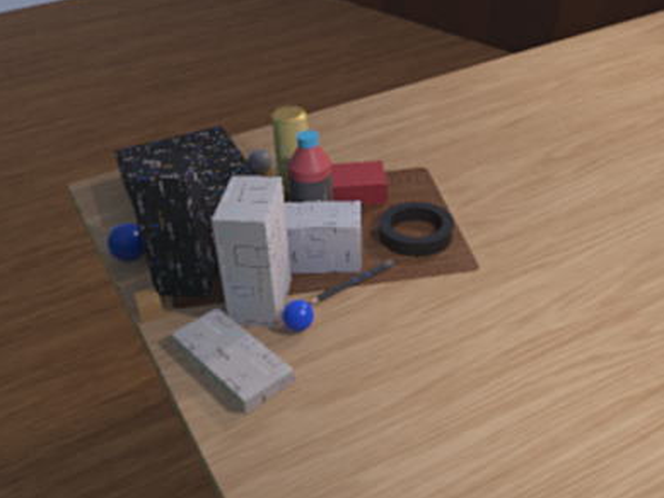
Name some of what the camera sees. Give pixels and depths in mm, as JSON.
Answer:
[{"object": "bottle", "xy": [309, 171], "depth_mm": 997}, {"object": "box", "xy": [359, 183], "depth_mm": 1094}]

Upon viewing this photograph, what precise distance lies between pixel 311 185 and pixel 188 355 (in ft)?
1.023

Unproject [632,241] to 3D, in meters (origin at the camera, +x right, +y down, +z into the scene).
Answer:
(0.419, -0.010, 1.008)

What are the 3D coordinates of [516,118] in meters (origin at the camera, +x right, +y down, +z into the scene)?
(0.338, -0.240, 1.328)

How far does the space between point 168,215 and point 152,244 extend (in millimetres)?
54

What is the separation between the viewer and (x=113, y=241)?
3.218 feet

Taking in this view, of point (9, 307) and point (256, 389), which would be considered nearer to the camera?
point (256, 389)

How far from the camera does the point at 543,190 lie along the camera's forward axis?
112.6cm

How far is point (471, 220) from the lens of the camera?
3.496 ft

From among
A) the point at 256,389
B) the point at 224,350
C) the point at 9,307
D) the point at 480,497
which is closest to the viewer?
the point at 480,497

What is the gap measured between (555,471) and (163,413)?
1324 millimetres

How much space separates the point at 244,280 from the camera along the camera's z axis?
848 millimetres

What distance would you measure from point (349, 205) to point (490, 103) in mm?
547

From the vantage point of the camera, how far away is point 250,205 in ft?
2.693

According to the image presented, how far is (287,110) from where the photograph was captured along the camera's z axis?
109.1 cm

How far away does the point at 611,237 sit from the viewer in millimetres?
1017

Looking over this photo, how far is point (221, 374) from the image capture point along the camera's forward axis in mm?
798

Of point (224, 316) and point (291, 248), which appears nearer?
point (224, 316)
